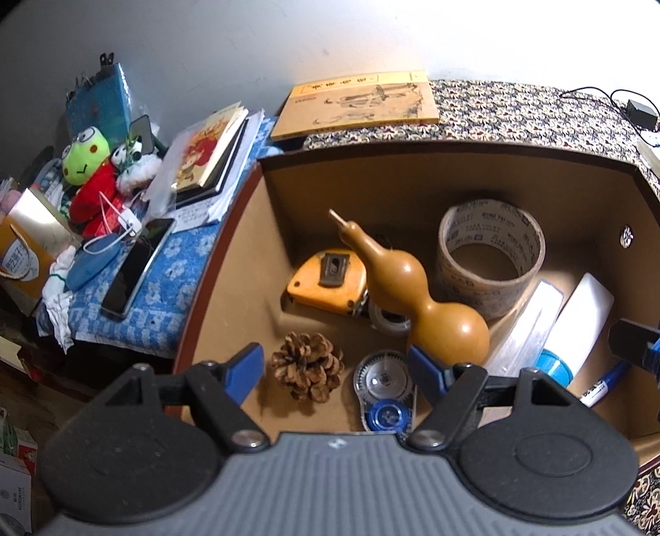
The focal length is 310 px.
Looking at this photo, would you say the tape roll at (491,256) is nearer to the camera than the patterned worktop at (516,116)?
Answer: yes
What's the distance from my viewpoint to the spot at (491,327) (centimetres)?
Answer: Maybe 21.8 centimetres.
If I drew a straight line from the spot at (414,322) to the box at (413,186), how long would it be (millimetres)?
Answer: My estimate is 102 millimetres.
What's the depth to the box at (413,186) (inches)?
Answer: It's roughly 8.7 inches from the lens.
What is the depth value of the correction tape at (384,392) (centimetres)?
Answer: About 20.6 centimetres from the camera.
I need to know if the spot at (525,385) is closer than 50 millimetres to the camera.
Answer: no
